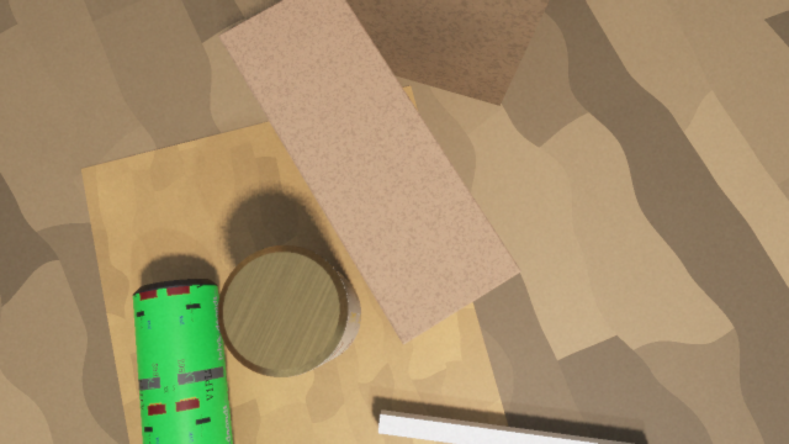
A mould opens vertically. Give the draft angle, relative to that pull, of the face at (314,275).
90 deg.
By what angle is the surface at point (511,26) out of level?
90 deg.
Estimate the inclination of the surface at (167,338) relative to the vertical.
87 deg.
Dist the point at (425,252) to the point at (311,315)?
7 cm.
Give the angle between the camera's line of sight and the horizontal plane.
80 deg.
